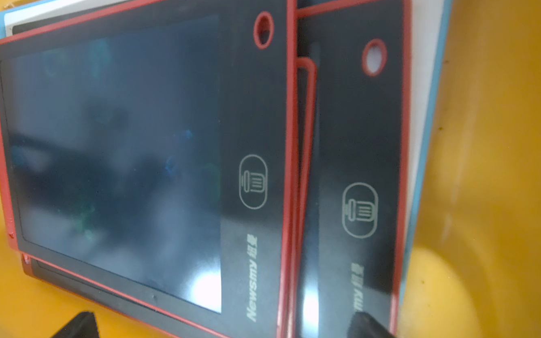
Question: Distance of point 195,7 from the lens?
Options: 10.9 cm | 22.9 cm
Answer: 10.9 cm

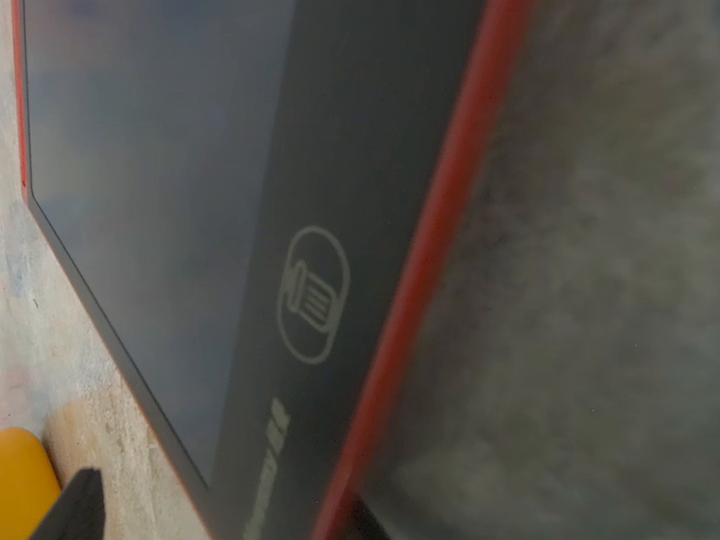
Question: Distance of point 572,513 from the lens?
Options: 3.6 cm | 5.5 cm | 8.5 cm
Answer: 8.5 cm

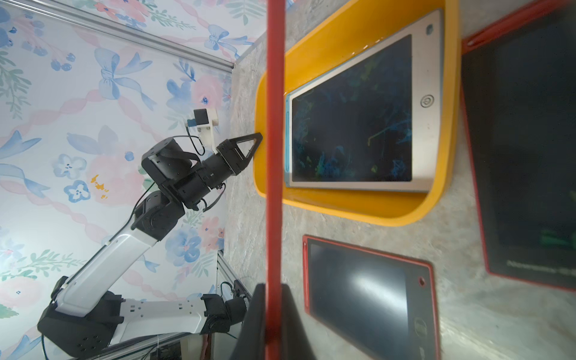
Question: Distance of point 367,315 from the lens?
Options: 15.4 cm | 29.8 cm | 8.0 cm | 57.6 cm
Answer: 29.8 cm

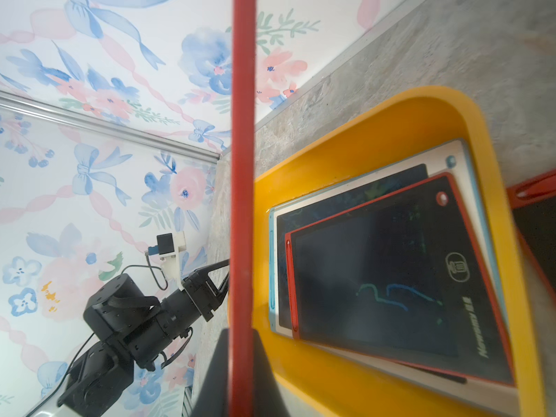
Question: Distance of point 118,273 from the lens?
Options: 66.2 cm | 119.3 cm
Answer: 66.2 cm

